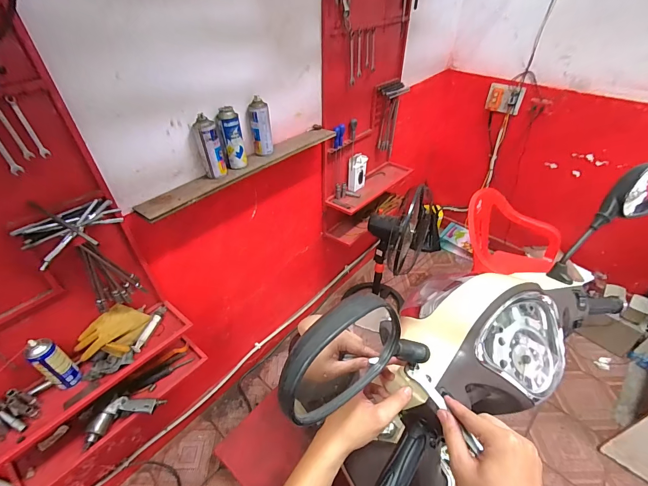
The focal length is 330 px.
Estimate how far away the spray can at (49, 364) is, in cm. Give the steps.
Edge pixels: (28, 340), (75, 385)
Real size ≈ 17.1 cm
Size in the image = sqrt((75 - 28)^2 + (385 - 340)^2) = 65 px
Depth = focal length * real size / size in the image = 330 * 17.1 / 65 = 86.8 cm
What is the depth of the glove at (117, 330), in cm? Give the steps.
Edge pixels: (80, 362), (134, 308)
Real size ≈ 22.5 cm
Size in the image = sqrt((134 - 80)^2 + (362 - 308)^2) = 76 px
Depth = focal length * real size / size in the image = 330 * 22.5 / 76 = 97.7 cm
